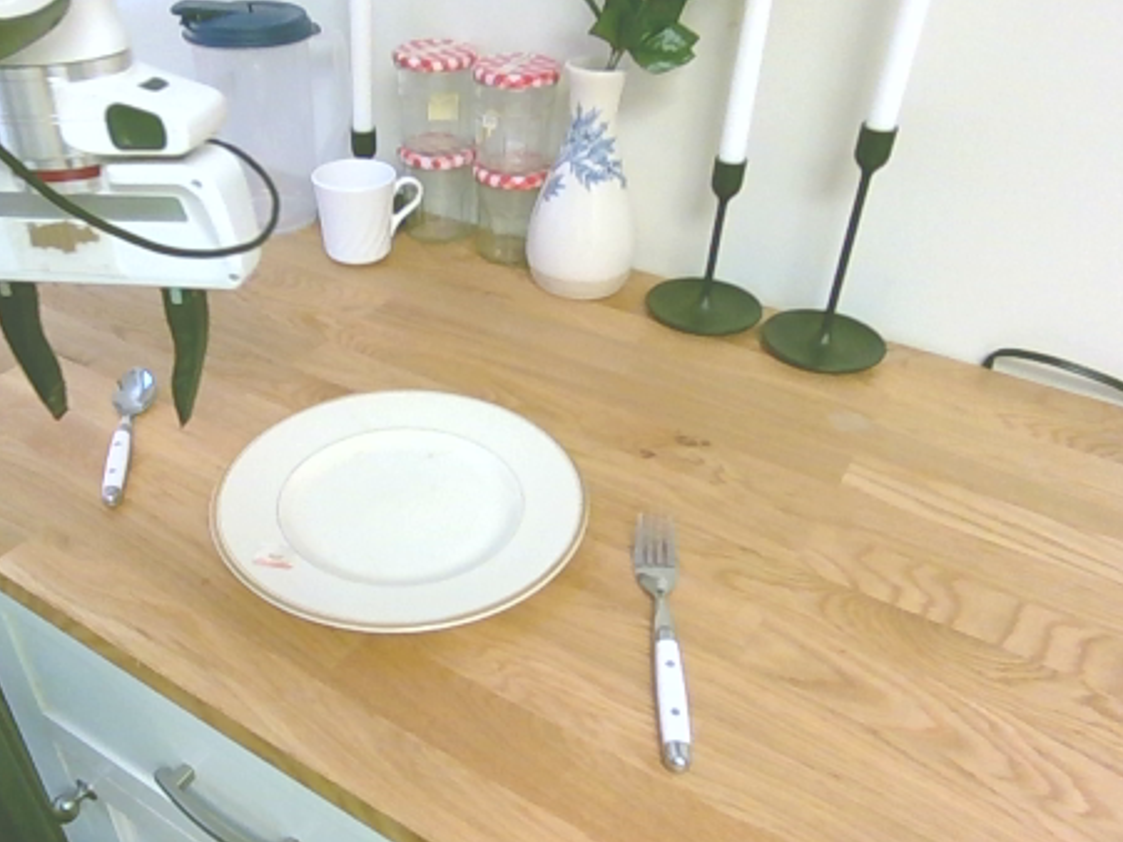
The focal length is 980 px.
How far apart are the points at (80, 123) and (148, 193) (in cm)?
5.1
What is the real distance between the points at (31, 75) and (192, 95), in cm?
8.2
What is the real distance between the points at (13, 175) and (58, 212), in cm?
2.9
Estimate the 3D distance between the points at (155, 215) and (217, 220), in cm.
3.8
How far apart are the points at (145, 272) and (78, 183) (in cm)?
5.9
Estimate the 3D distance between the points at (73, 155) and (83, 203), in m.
0.03
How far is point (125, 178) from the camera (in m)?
0.53
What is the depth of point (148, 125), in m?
0.50
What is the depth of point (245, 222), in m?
0.55
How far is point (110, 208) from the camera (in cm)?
54.6
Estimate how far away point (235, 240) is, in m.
0.54
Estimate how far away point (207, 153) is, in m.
0.53
